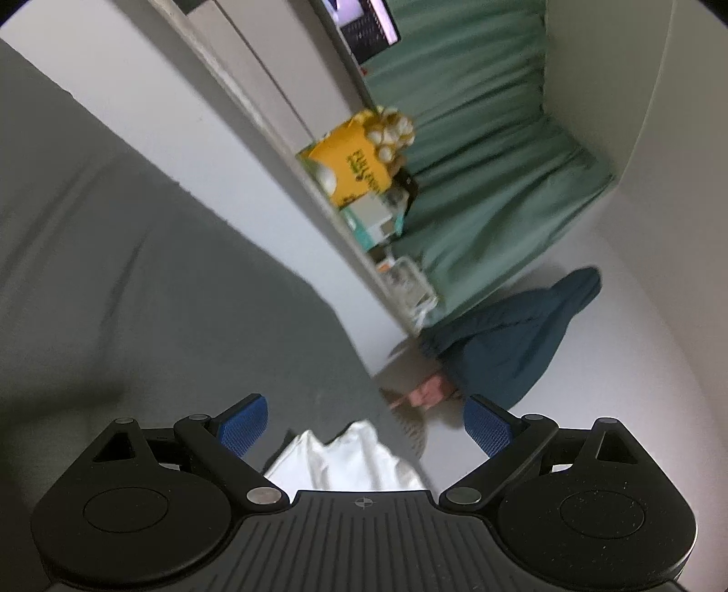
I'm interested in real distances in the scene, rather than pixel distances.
The distance separating point <178, 272> and point <265, 219> is roughly 32.6 centimeters.
The camera is separated from point <265, 219> by 59.1 centimeters.
The range from the camera to point <343, 438> is 43.6 centimeters.
The camera's distance to point <178, 272> comes out to 29.3 centimeters.
